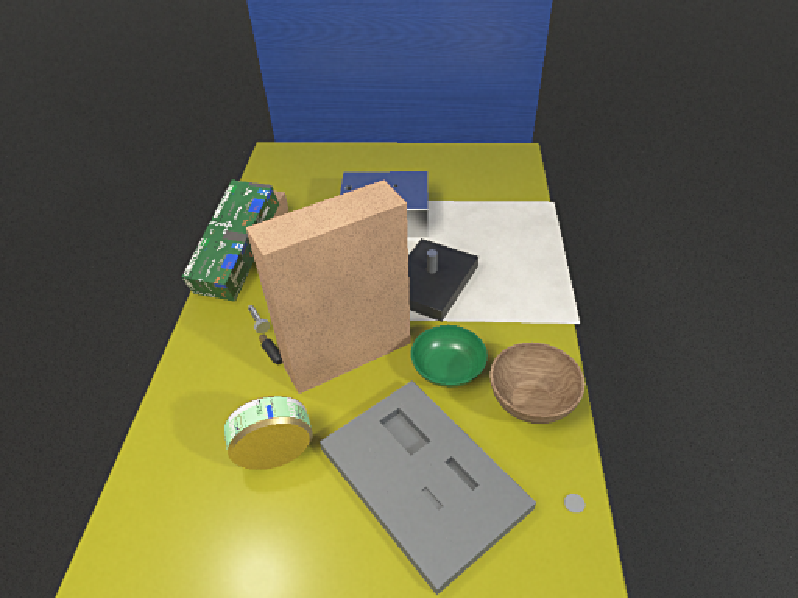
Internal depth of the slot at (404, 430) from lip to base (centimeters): 1.2 centimetres
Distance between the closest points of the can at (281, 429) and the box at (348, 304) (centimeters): 5.1 centimetres
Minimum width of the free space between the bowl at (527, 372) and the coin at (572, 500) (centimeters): 7.2 centimetres
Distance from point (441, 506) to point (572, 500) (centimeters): 13.1 centimetres
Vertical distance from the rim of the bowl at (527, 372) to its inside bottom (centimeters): 4.3 centimetres
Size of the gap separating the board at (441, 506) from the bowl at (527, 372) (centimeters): 4.7 centimetres
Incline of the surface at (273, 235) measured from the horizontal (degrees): 0°
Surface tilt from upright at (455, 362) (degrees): 89°
